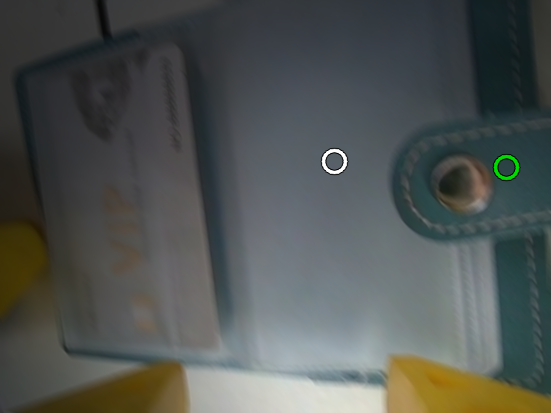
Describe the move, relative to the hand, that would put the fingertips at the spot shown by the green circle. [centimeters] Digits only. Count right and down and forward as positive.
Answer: [+3.7, -4.4, +0.7]
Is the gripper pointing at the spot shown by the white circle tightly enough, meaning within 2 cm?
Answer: nope
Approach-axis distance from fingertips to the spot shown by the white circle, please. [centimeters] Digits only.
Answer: 3.9
